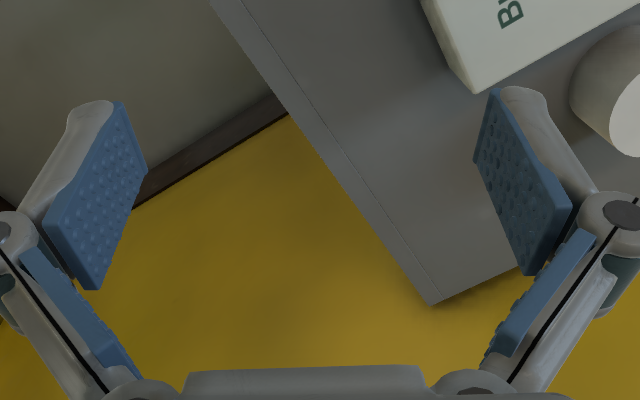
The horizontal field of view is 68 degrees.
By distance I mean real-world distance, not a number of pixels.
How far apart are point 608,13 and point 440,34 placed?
0.317 feet

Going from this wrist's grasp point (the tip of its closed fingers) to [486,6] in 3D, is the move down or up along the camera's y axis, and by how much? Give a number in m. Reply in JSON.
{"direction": "up", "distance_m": 0.091}

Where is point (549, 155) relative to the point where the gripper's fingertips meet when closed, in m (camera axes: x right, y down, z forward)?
(0.054, 0.010, -0.030)

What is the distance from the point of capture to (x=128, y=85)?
114.1 centimetres

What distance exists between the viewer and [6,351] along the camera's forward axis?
99.9 centimetres

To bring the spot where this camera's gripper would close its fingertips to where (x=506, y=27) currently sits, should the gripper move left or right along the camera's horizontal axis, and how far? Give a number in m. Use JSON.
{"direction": "right", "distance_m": 0.113}

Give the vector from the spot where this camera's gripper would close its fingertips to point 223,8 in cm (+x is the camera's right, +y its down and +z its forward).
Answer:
(-5.9, -10.3, 17.2)

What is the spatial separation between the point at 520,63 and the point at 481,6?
1.85 inches

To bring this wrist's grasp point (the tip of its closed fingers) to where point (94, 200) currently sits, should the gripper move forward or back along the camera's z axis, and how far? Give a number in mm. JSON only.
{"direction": "back", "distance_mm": 24}

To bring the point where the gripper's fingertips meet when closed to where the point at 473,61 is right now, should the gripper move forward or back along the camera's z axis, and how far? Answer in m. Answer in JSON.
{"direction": "forward", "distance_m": 0.157}

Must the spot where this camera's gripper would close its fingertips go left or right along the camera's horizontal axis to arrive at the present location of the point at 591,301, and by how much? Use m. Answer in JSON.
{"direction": "right", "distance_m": 0.053}

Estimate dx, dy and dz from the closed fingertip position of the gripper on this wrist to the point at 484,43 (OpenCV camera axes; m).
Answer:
(0.102, -0.074, 0.151)

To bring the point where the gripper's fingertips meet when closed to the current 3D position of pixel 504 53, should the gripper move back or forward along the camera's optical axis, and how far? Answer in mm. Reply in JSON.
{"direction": "forward", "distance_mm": 156}

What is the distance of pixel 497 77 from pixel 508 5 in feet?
0.142

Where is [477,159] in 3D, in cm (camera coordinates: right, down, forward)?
(4.6, -1.2, 13.9)

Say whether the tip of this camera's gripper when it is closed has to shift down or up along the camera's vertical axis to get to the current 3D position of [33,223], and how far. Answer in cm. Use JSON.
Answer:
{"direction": "down", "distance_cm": 2.5}

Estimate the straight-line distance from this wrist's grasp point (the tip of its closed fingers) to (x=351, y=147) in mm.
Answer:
244

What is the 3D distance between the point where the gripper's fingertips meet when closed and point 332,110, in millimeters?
226

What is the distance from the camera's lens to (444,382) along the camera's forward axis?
70 millimetres

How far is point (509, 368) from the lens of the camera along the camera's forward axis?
7.9 centimetres
